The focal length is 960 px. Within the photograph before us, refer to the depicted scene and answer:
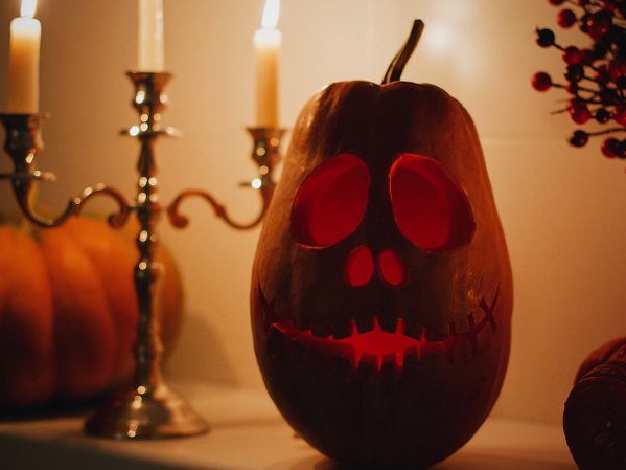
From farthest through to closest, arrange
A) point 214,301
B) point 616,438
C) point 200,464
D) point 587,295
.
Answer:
point 214,301
point 587,295
point 200,464
point 616,438

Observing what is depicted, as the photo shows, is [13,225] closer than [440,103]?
No

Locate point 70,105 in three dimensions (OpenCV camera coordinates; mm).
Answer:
(-344, -184, 1356)

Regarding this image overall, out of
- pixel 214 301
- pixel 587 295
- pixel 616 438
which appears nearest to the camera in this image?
pixel 616 438

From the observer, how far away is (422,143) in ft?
2.50

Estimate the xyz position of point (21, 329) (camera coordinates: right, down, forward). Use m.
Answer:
(-0.31, 0.10, 1.01)

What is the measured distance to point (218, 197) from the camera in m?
1.24

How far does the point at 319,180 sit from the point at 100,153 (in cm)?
61

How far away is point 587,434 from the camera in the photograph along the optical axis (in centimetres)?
70

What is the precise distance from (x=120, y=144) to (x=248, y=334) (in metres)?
0.32

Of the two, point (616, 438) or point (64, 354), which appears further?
point (64, 354)

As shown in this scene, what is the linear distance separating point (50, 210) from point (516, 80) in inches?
22.8

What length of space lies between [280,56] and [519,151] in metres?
0.33

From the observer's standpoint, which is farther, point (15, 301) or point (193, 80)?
point (193, 80)

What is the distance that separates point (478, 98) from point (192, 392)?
0.50m

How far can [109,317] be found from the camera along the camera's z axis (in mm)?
1058

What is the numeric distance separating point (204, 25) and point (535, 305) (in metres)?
0.55

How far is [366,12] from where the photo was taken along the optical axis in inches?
43.5

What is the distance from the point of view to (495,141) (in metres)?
1.03

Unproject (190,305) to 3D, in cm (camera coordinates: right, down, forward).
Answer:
(-16, 9, 127)

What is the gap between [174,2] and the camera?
1.26 m

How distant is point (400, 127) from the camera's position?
2.50ft

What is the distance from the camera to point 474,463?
2.72 ft
